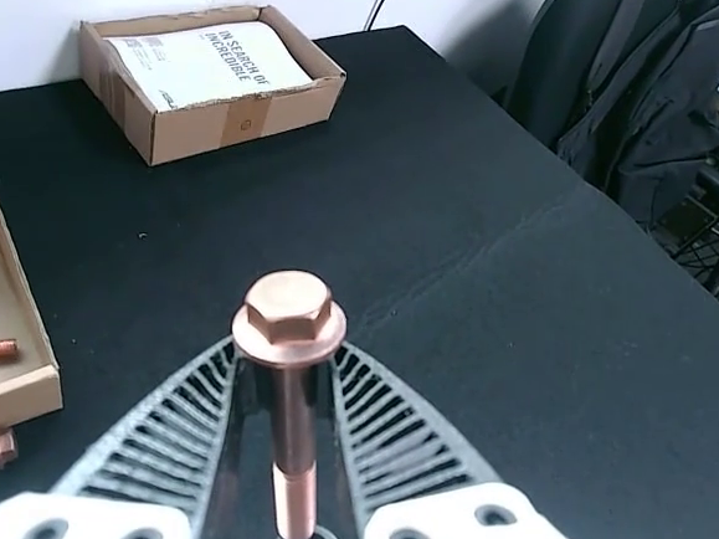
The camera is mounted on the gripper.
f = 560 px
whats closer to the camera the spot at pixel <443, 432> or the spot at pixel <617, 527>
spot at pixel <443, 432>
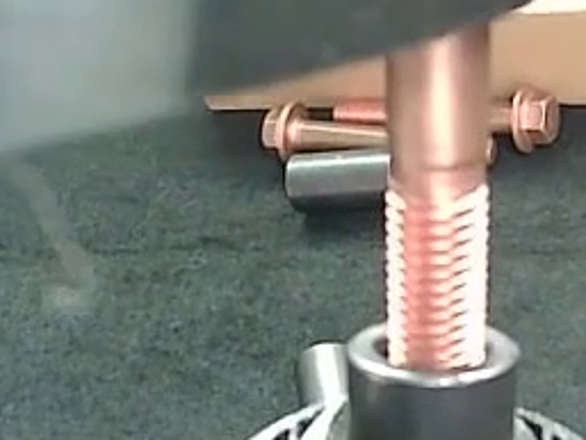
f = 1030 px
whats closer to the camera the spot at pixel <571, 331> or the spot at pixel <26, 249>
spot at pixel <571, 331>
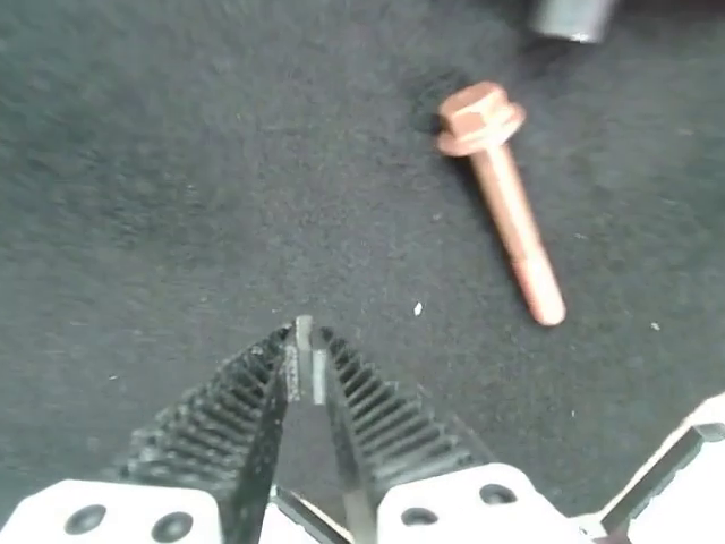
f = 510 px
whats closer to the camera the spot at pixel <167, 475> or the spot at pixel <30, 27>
spot at pixel <167, 475>
